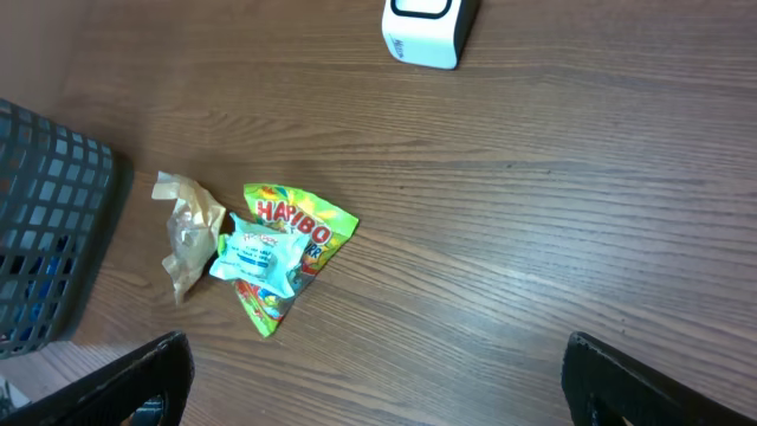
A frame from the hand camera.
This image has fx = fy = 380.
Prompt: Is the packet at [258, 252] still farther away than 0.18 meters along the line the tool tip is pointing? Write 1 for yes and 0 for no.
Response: 1

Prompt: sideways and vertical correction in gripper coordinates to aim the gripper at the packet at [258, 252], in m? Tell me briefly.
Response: Go 0.128 meters to the left and 0.142 meters down.

